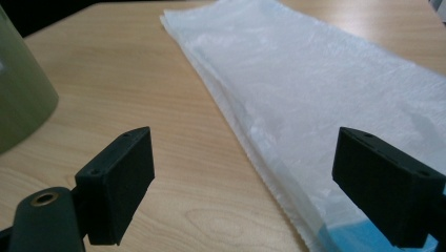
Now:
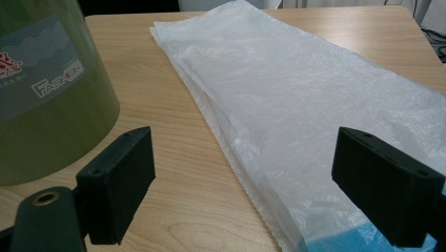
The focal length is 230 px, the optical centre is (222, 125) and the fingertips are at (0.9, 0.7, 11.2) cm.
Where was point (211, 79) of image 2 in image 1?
[225, 68]
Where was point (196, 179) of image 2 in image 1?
[211, 166]
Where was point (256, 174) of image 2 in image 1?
[273, 163]
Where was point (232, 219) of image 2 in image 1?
[249, 207]
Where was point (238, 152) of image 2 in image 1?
[254, 141]
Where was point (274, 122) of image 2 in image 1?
[289, 111]
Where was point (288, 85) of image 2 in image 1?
[303, 75]
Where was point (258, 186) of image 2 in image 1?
[276, 174]
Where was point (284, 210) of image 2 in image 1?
[304, 198]
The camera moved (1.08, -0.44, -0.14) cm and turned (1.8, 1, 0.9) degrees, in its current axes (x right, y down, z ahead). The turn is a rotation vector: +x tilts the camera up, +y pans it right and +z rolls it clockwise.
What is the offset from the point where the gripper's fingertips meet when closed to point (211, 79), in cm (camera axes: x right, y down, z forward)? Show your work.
Same point in image 1: (225, 68)
Lens distortion: small
With the camera's turn undone = (225, 68) rotated by (-1.8, -1, -0.9) degrees = (220, 76)
Shift in x = 220 - 211 = 9 px, too small to triangulate
Depth: about 31.5 cm
Right of the camera = (x - centre x) * depth / focal length = (211 - 222) * 31.5 / 230 = -1.5 cm
Down from the camera = (y - centre y) * depth / focal length = (79 - 125) * 31.5 / 230 = -6.3 cm
Offset = (right, down, depth) - fingertips = (-1.5, -6.3, 31.5) - (0.9, 0.7, 11.2) = (-2.4, -7.0, 20.3) cm
Between the fingers? no
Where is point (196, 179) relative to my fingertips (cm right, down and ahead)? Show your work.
Same point in image 1: (211, 166)
Lens distortion: small
With the camera's turn undone = (211, 166) rotated by (-1.8, -1, -0.9) degrees = (208, 174)
Shift in x = 208 - 196 = 12 px
Pixels from centre = 208 - 222 = -14 px
Depth = (focal length * move right - pixels from centre * move ahead) / shift = (230 * 1.08 - (-14) * (-0.14)) / 12 = (248.4 - 1.96) / 12 = 246.44 / 12 = 20.5 cm
Right of the camera = (x - centre x) * depth / focal length = (196 - 222) * 20.5 / 230 = -2.3 cm
Down from the camera = (y - centre y) * depth / focal length = (179 - 125) * 20.5 / 230 = 4.8 cm
Offset = (right, down, depth) - fingertips = (-2.3, 4.8, 20.5) - (0.9, 0.7, 11.2) = (-3.2, 4.1, 9.3) cm
Between the fingers? no
